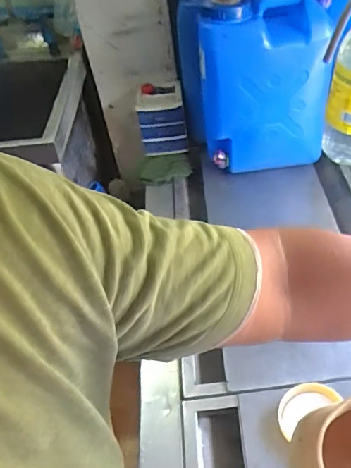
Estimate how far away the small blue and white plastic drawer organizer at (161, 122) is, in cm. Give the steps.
Endpoints: (156, 84), (165, 155)
Real span ≈ 21.9 cm
Span in pixels = √((165 − 156)² + (155 − 84)²) = 72 px
Focal length ≈ 440 px
Depth = focal length × real span / span in pixels = 440 × 21.9 / 72 = 133.8 cm
